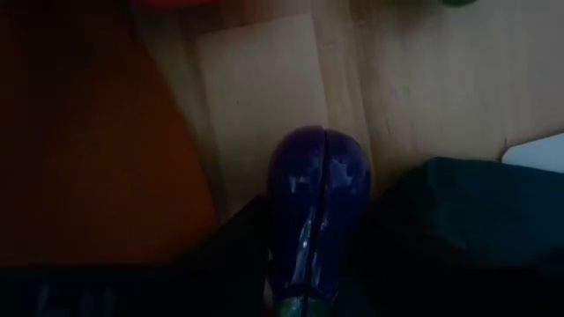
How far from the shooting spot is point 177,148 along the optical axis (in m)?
0.103

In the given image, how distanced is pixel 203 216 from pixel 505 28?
12.7cm

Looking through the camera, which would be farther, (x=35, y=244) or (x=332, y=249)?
(x=35, y=244)

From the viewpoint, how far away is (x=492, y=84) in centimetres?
10.3

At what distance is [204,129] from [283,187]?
0.146 feet

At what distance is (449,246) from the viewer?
6.6 cm

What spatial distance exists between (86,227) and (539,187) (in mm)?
165

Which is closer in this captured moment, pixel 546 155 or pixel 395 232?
pixel 395 232

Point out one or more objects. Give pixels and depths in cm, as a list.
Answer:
- purple produce (317, 211): 7.9 cm

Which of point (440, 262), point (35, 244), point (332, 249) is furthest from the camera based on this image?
point (35, 244)

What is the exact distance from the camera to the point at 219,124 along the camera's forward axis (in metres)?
0.106

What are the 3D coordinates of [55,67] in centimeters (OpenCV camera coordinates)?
(-7.6, -3.1, 9.3)

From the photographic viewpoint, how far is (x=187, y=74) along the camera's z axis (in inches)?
4.05

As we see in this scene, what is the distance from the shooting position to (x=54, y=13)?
0.096 metres

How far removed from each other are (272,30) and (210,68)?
26mm

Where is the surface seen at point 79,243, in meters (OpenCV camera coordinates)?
(-0.075, 0.030, 0.104)

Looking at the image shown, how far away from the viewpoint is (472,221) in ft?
0.333

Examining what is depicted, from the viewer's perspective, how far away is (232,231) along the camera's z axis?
0.075m
